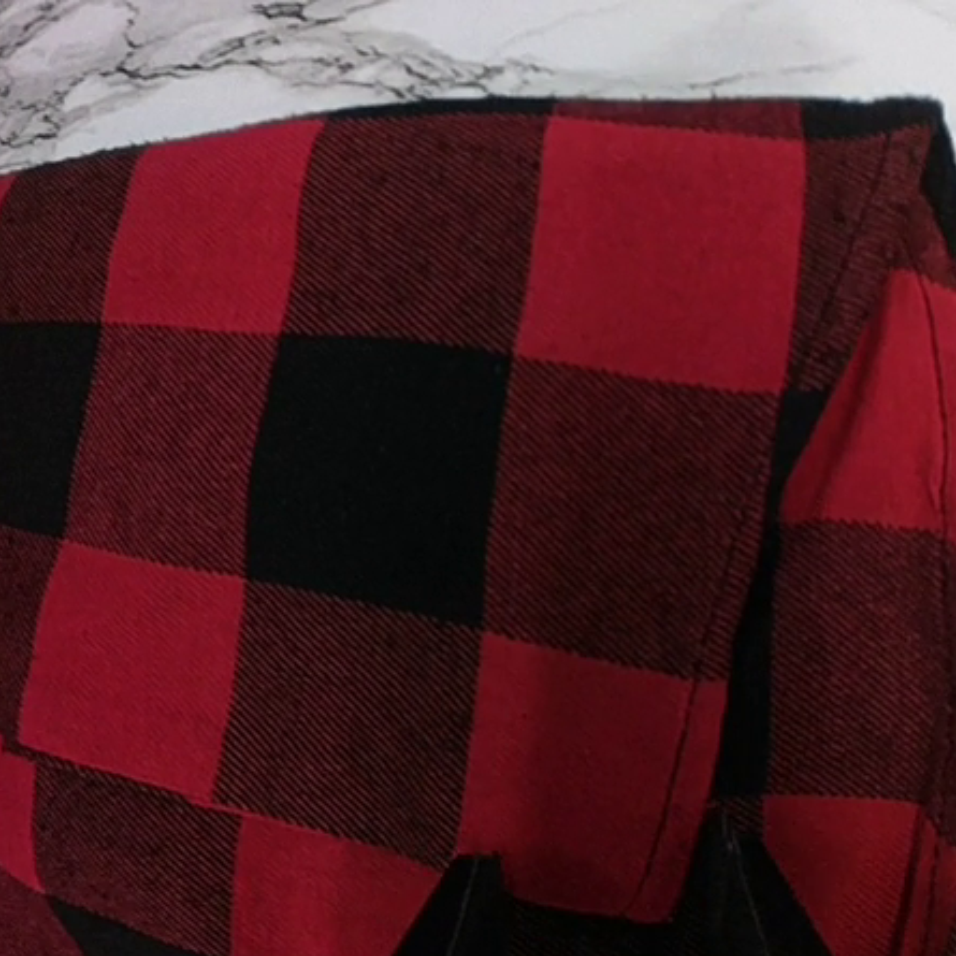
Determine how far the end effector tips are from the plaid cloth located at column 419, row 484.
6.1 cm

